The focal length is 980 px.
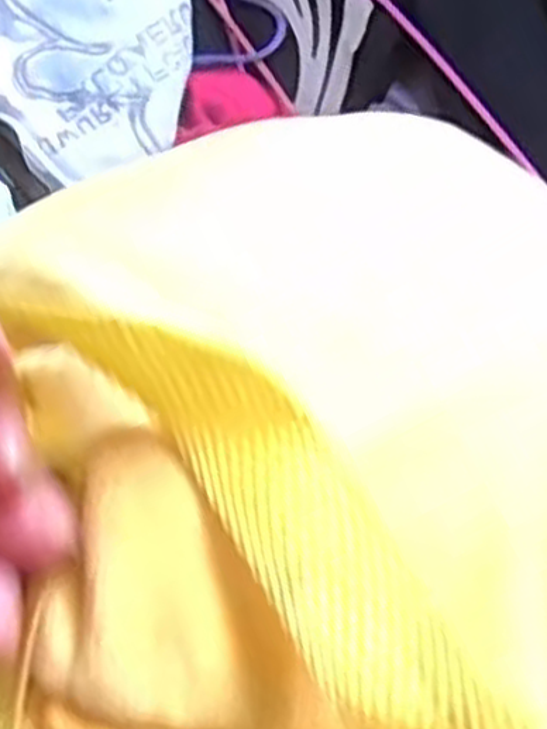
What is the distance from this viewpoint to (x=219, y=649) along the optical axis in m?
0.143

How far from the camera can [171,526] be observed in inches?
5.78

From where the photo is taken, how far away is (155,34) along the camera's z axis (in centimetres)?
61.8

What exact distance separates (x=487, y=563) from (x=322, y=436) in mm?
34

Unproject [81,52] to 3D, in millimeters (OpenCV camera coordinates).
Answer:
(-120, -191, 626)

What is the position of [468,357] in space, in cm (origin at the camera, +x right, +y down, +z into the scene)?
(3.3, -0.1, 17.1)

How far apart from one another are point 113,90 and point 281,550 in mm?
522

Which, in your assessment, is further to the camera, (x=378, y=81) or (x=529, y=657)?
(x=378, y=81)

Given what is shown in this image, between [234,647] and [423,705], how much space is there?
3.0 centimetres

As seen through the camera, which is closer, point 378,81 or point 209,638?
point 209,638

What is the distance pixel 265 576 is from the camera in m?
0.140

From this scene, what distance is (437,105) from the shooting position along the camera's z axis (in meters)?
0.683

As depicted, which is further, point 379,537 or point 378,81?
point 378,81

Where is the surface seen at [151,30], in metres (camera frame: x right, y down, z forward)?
(-0.075, -0.201, 0.617)

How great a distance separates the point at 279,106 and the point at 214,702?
0.555 meters

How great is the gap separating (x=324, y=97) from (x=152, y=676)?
1.864 feet

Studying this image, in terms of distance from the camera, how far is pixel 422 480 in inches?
6.04

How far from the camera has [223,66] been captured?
66.1 cm

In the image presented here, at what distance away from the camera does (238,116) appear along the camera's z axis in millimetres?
644

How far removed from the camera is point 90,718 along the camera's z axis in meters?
0.144

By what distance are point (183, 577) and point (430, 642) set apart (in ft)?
0.125
